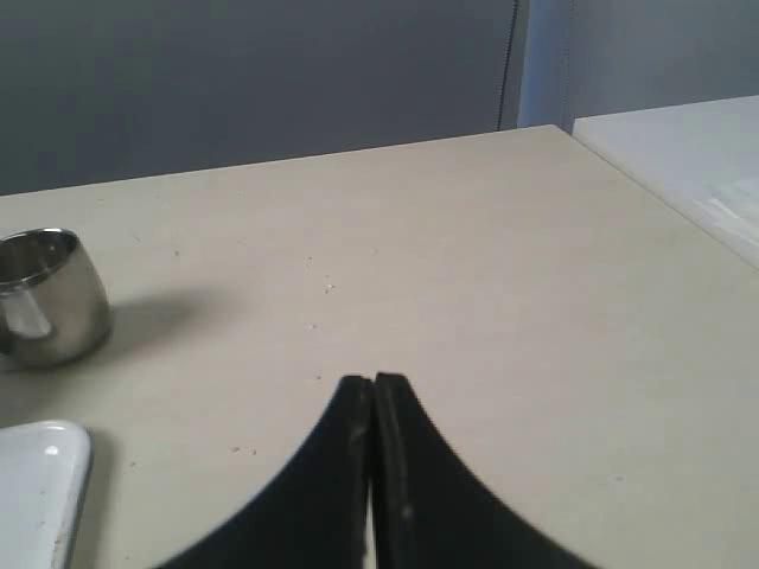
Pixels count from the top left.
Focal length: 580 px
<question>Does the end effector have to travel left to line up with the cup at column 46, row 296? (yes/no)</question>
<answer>yes</answer>
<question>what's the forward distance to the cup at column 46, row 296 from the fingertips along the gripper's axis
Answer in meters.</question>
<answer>0.237m</answer>
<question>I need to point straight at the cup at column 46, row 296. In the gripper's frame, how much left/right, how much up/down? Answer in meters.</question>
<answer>left: 0.203m, down: 0.077m</answer>
